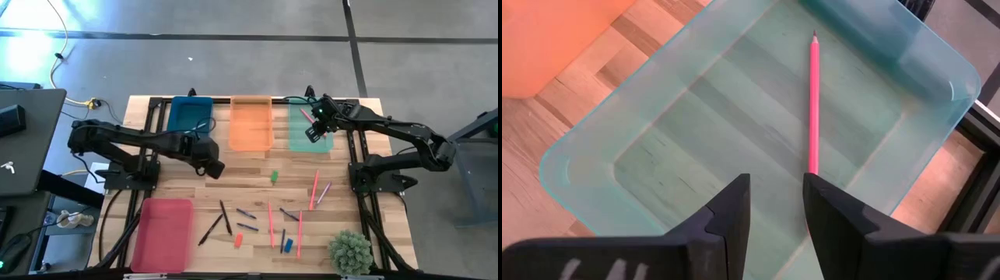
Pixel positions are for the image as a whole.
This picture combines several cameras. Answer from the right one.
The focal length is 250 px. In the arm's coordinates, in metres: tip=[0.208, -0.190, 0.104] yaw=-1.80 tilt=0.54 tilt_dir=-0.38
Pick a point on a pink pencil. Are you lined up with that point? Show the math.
Pink pencil: at (814, 101)
Spot straight below the gripper: (756, 183)
Offset right in the picture ≈ 0.053 m
Offset up in the picture ≈ 0.076 m
Picture right, in the arm's axes = (cos(yaw), sin(yaw)) = (cos(-1.80), sin(-1.80)) = (-0.227, -0.974)
Picture up, in the arm's axes = (-sin(yaw), cos(yaw)) = (0.974, -0.227)
Move = offset right * picture right + offset up * picture up = 0.053 * (-0.227, -0.974) + 0.076 * (0.974, -0.227) = (0.062, -0.069) m
Goal = tip + move = (0.208, -0.190) + (0.062, -0.069) = (0.270, -0.259) m
Length of the move = sqrt(0.062^2 + (-0.069)^2) = 0.093 m
Lined up (within 0.02 m)? 0.093 >= 0.02, so no
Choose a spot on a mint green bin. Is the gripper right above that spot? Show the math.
Mint green bin: at (938, 58)
Spot straight below the gripper: (756, 183)
Offset right in the picture ≈ 0.142 m
Offset up in the picture ≈ 0.100 m
Picture right, in the arm's axes = (cos(yaw), sin(yaw)) = (cos(-1.80), sin(-1.80)) = (-0.227, -0.974)
Picture up, in the arm's axes = (-sin(yaw), cos(yaw)) = (0.974, -0.227)
Move = offset right * picture right + offset up * picture up = 0.142 * (-0.227, -0.974) + 0.100 * (0.974, -0.227) = (0.065, -0.161) m
Goal = tip + move = (0.208, -0.190) + (0.065, -0.161) = (0.273, -0.351) m
Length of the move = sqrt(0.065^2 + (-0.161)^2) = 0.174 m
Lined up (within 0.02 m)? 0.174 >= 0.02, so no
